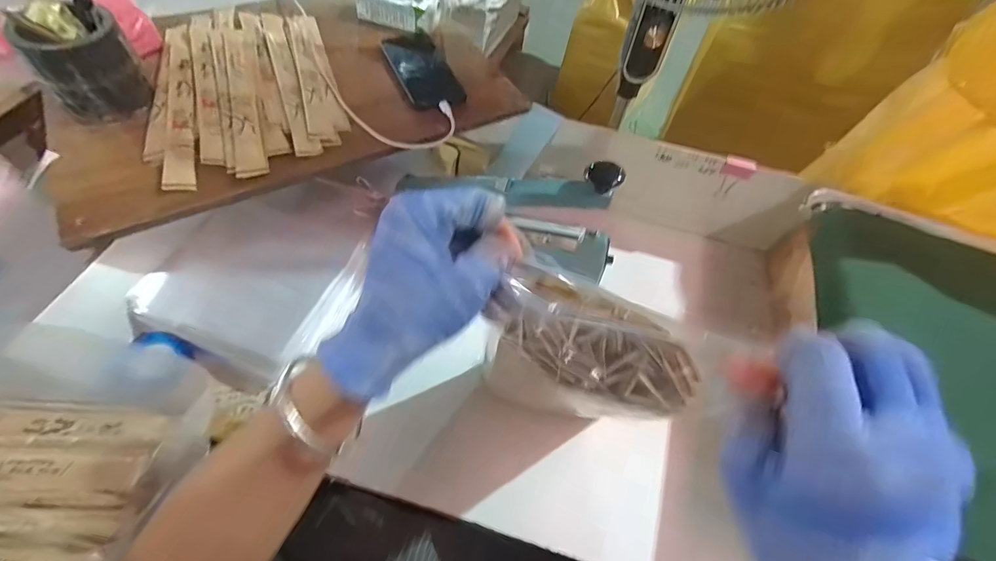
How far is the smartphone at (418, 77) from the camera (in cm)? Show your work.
Edge pixels: (407, 35), (452, 106)
Real span parallel to the image plane ~ 11.9 cm
Apparent span = sqrt((452 - 407)**2 + (106 - 35)**2) = 84 px
Focal length ~ 430 px
Depth = focal length * real span / apparent span = 430 * 11.9 / 84 = 60.9 cm
